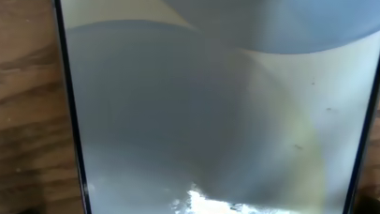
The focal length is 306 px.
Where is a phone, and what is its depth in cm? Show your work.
Position in the image: (217, 117)
Edge pixels: (71, 117), (373, 117)
Size in the image = 373 - 71 = 302 px
True size ~ 7.5 cm
Distance = focal length * true size / size in the image = 306 * 7.5 / 302 = 7.6 cm
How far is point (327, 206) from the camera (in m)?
0.084
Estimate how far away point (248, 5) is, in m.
0.064
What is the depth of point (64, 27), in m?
0.068
